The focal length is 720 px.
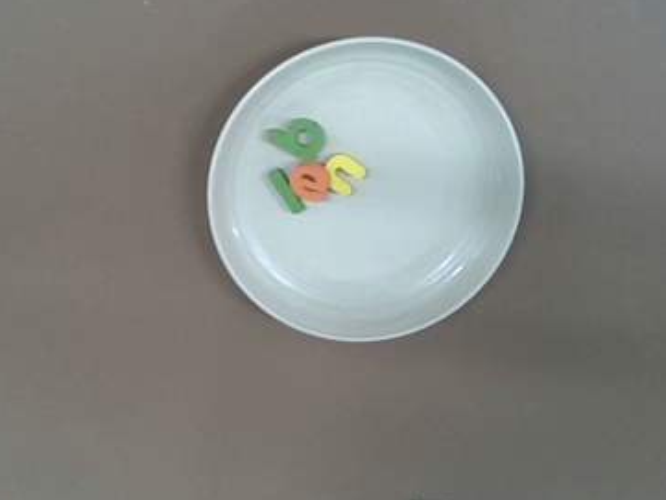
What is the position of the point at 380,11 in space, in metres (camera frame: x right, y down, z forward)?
(0.028, -0.145, 0.442)

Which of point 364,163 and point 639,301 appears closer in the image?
point 364,163

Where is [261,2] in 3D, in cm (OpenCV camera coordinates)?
(-4.4, -15.1, 43.4)

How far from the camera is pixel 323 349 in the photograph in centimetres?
51.6

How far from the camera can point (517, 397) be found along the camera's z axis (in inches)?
21.18

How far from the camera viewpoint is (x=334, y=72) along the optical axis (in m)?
0.444

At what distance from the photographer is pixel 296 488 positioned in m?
0.555

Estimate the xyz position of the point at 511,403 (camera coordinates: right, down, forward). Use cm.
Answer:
(13.0, 11.2, 53.9)

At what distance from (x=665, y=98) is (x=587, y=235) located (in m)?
0.097

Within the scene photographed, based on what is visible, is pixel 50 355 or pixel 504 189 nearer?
pixel 504 189

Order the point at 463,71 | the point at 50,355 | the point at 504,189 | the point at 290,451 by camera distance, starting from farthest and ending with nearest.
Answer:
the point at 290,451, the point at 50,355, the point at 504,189, the point at 463,71

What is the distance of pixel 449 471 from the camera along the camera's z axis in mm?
557

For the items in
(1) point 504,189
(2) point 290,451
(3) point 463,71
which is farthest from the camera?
(2) point 290,451

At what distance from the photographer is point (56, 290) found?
1.600ft

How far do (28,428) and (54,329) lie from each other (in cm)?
9.1

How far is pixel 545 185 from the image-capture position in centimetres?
48.6

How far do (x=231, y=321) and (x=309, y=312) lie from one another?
2.26 inches

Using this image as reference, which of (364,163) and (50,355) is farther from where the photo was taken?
(50,355)

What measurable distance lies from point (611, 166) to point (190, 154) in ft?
0.898

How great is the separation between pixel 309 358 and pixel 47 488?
23.8 cm

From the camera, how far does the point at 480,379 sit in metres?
0.531

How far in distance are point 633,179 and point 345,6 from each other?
219 millimetres

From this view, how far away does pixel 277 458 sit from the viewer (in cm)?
54.4
